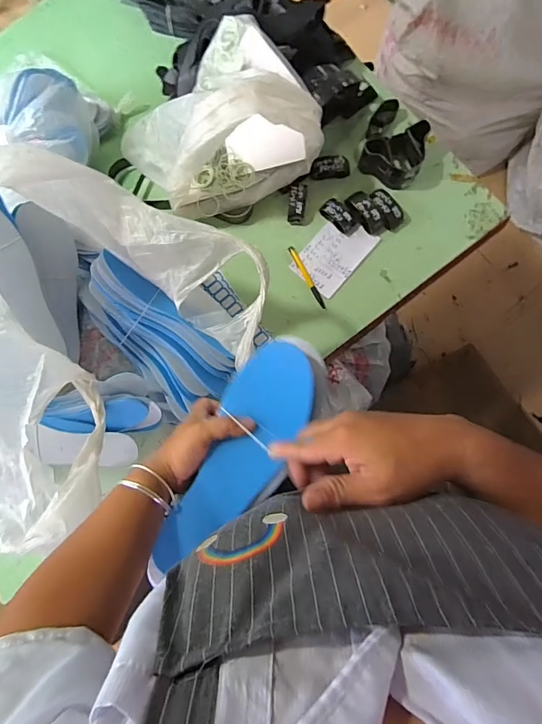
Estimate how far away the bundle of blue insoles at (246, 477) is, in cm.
44.4
